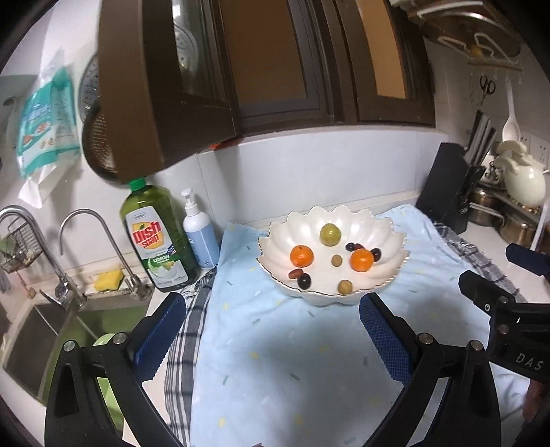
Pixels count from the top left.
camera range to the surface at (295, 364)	25 centimetres
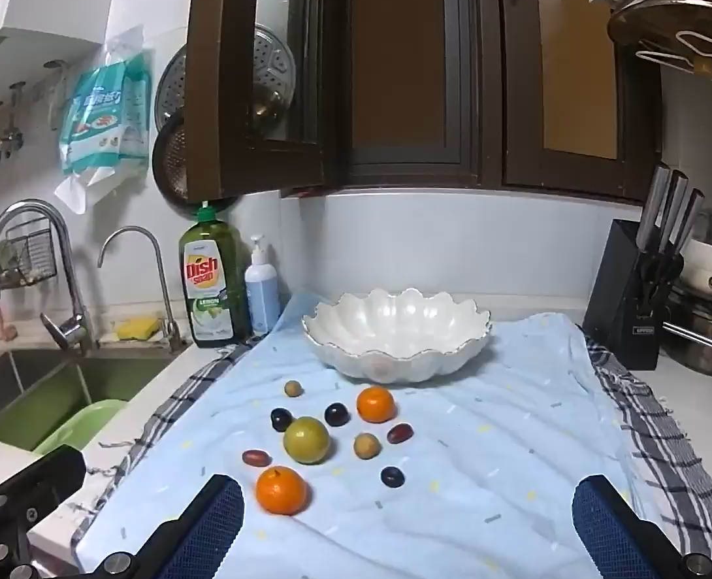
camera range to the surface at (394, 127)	82 centimetres
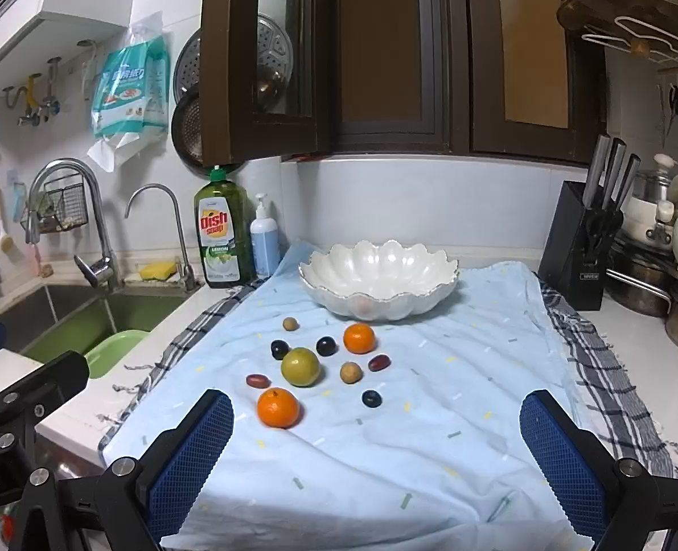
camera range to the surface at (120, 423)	35 centimetres
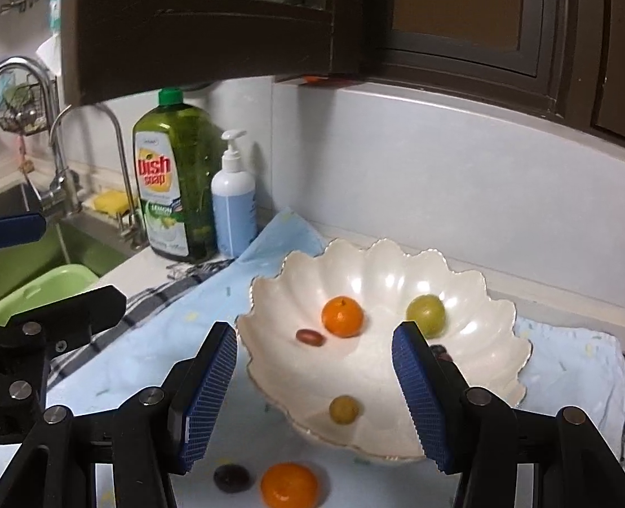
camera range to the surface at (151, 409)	7 centimetres
